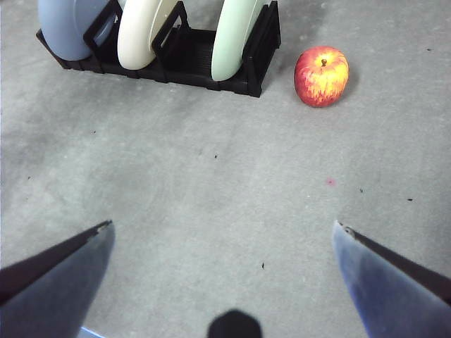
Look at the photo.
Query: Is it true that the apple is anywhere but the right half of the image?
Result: no
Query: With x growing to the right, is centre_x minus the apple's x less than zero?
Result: yes
